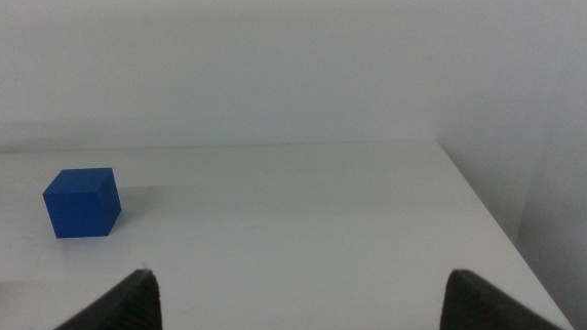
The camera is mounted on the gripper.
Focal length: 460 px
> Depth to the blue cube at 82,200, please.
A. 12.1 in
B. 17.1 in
B. 17.1 in
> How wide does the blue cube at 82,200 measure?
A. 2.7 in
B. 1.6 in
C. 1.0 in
A. 2.7 in
